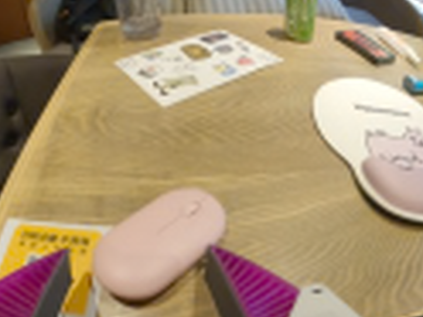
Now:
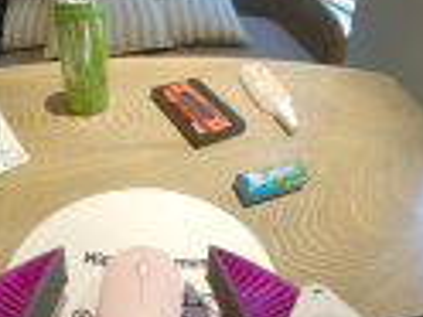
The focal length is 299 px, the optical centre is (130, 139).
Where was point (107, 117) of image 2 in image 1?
[316, 45]
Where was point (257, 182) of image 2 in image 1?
[415, 80]
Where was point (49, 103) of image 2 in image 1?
[271, 33]
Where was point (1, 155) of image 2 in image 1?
[260, 56]
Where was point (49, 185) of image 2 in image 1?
[307, 74]
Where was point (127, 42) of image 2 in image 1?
hidden
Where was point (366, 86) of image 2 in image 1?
out of view
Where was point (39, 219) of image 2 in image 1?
[314, 89]
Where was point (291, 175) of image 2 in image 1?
out of view
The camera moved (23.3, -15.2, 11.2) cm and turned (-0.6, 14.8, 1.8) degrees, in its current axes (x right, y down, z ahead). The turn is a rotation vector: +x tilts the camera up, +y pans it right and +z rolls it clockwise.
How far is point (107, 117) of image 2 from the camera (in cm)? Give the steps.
In image 1: (316, 45)
Lens distortion: too large to triangulate
Depth ≈ 38.9 cm
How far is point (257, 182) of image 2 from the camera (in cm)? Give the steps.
In image 1: (415, 80)
Lens distortion: too large to triangulate
Depth ≈ 27.8 cm
